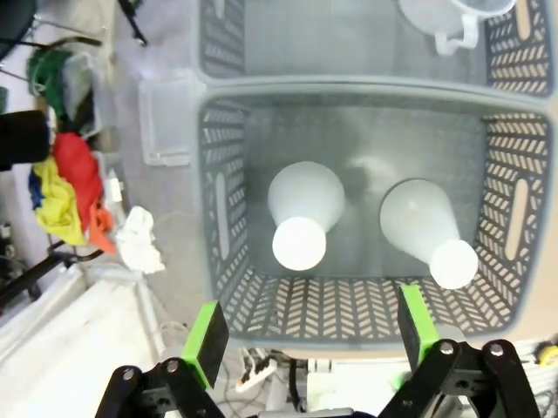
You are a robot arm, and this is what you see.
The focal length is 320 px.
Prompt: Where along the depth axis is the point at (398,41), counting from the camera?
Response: I'd say 29.5 centimetres.

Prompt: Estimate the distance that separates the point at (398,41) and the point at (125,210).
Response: About 136.0 centimetres apart.

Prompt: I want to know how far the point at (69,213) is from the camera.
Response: 114.5 centimetres.

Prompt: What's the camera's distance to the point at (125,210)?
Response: 134.6 centimetres or so.

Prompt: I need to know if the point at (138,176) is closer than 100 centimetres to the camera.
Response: Nope

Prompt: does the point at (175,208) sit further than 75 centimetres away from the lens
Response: Yep

